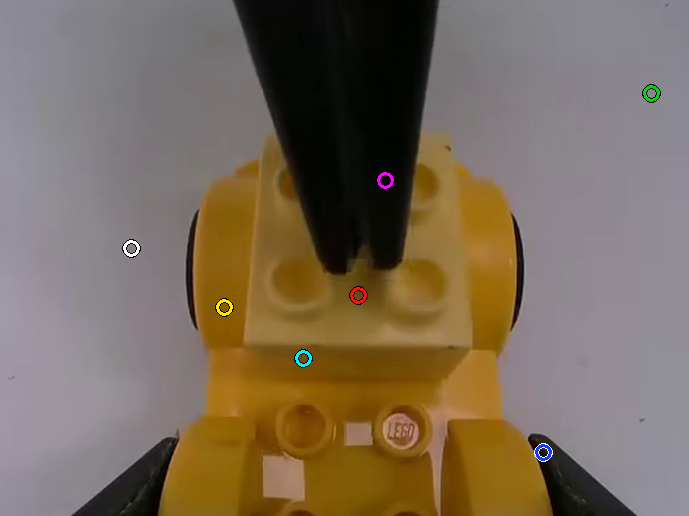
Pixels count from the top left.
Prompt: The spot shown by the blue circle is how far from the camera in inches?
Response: About 3.3 inches.

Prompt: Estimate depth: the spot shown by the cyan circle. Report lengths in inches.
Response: It's about 3.1 inches away.

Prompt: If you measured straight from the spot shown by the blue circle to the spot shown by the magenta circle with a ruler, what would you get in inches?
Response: Straight line: 2.1 inches.

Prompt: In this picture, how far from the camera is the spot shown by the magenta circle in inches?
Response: The spot shown by the magenta circle sits about 2.4 inches away.

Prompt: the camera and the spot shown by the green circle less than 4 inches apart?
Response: No.

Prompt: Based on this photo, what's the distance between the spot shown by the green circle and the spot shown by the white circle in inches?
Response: Estimated: 5.7 inches.

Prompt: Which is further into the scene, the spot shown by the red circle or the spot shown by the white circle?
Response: The spot shown by the white circle is the farther one.

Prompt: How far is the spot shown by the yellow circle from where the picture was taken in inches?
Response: Roughly 3.6 inches.

